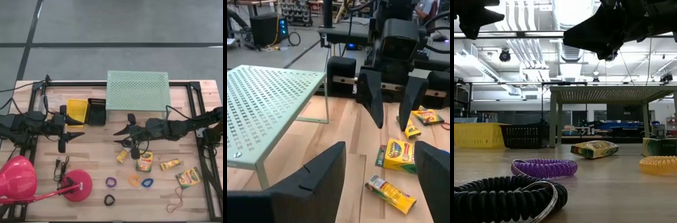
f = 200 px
If I want the fingers aimed exactly at the crayon boxes at x=399, y=154, how do I shift them without going forward?
1) 2.7 in to the right / 7.2 in down
2) 2.7 in to the left / 7.2 in up
3) 2.7 in to the right / 7.2 in up
4) 2.7 in to the left / 7.2 in down
1)
How far should I advance the hand so its fingertips are level with the crayon boxes at x=399, y=154?
1) 6.7 in
2) 11.6 in
2)
